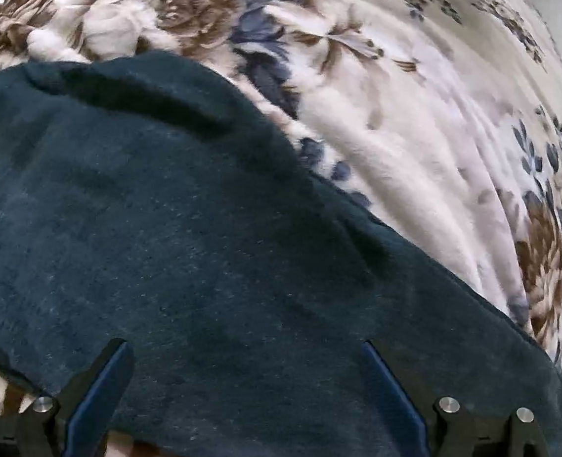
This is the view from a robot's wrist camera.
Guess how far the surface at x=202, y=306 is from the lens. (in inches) 5.3 inches
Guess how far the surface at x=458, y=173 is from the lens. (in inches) 8.3 inches
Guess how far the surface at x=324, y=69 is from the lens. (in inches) 8.1 inches
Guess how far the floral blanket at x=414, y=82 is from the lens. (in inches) 8.7 inches
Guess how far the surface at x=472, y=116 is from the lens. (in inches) 9.0 inches
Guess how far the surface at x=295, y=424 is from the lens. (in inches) 5.2 inches
